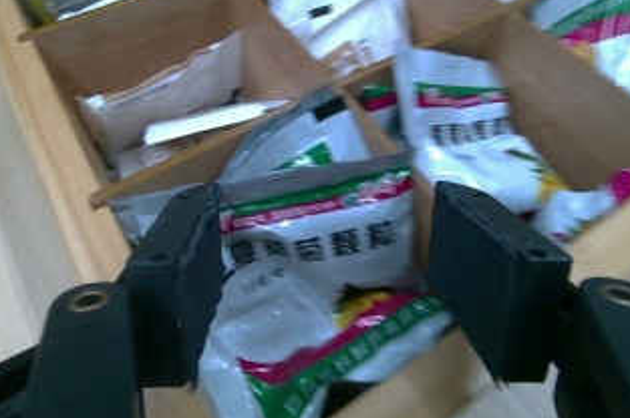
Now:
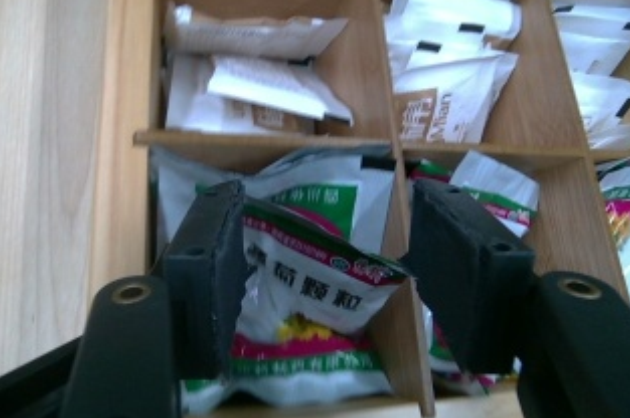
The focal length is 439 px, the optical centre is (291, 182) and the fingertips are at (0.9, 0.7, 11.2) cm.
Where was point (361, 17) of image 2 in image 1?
[251, 22]
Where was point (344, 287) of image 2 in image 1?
[369, 219]
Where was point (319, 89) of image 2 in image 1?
[252, 102]
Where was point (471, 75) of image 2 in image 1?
[372, 16]
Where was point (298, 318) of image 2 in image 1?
[349, 292]
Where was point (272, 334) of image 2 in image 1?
[333, 326]
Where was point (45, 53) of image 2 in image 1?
[1, 220]
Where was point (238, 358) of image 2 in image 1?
[312, 365]
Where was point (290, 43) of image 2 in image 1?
[207, 81]
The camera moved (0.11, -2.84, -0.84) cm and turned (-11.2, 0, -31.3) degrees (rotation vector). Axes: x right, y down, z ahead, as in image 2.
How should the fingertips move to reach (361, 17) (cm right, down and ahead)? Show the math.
Match in image 1: (251, 22)
Lens distortion: small
With the camera's turn undone = (251, 22) rotated by (11.2, 0, 31.3) degrees = (369, -77)
Disparity in y = -77 - 17 = -94 px
Pixels from centre = -77 - 182 = -259 px
Depth = (focal length * move down - pixels from centre * move ahead) / disparity = (439 * (-2.84) - (-259) * (-0.84)) / (-94) = (-1246.76 - 217.56) / (-94) = -1464.32 / (-94) = 15.6 cm
Right of the camera = (x - centre x) * depth / focal length = (361 - 291) * 15.6 / 439 = 2.5 cm
Down from the camera = (y - centre y) * depth / focal length = (17 - 182) * 15.6 / 439 = -5.9 cm
From the fingertips = (right, down, depth) - fingertips = (2.5, -5.9, 15.6) - (0.9, 0.7, 11.2) = (1.6, -6.6, 4.4) cm
Would closing now pinch that exact spot? no
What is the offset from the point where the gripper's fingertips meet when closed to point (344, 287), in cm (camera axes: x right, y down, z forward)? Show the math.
Match in image 1: (369, 219)
Lens distortion: small
With the camera's turn undone = (369, 219) rotated by (11.2, 0, 31.3) degrees = (361, 172)
Disparity in y = 172 - 287 = -115 px
Pixels from centre = 172 - 182 = -10 px
Depth = (focal length * move down - pixels from centre * move ahead) / disparity = (439 * (-2.84) - (-10) * (-0.84)) / (-115) = (-1246.76 - 8.4) / (-115) = -1255.16 / (-115) = 10.9 cm
Right of the camera = (x - centre x) * depth / focal length = (344 - 291) * 10.9 / 439 = 1.3 cm
Down from the camera = (y - centre y) * depth / focal length = (287 - 182) * 10.9 / 439 = 2.6 cm
From the fingertips = (right, down, depth) - fingertips = (1.3, 2.6, 10.9) - (0.9, 0.7, 11.2) = (0.4, 1.9, -0.3) cm
Would closing now pinch that exact spot? maybe
